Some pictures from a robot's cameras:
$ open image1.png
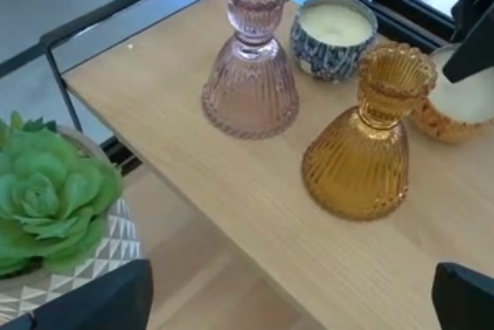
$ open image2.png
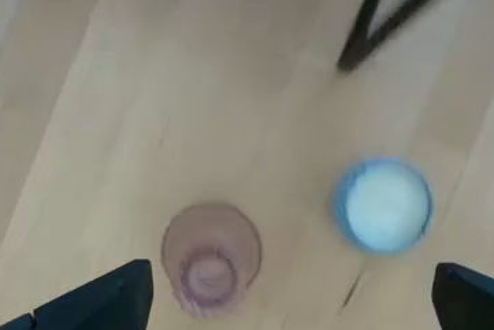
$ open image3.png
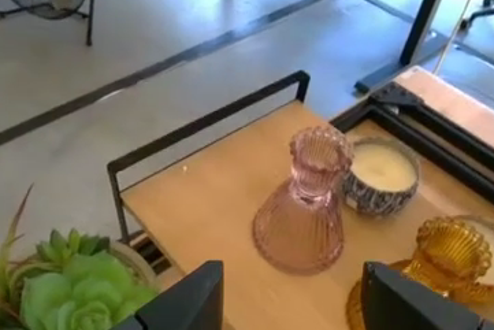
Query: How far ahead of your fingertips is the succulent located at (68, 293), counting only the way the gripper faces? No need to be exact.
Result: 0.14 metres
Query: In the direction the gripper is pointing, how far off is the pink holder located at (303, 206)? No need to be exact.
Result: 0.18 metres
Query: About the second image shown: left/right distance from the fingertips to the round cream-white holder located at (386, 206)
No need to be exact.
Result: right: 0.08 metres
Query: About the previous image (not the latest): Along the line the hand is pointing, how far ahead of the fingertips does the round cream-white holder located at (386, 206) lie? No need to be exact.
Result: 0.18 metres
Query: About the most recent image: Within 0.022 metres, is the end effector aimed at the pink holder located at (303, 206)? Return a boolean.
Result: false
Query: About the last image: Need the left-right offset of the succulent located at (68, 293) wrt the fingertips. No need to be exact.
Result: left: 0.12 metres
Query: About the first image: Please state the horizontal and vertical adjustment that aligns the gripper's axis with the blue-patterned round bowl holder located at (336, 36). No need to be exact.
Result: right: 0.05 metres; up: 0.06 metres
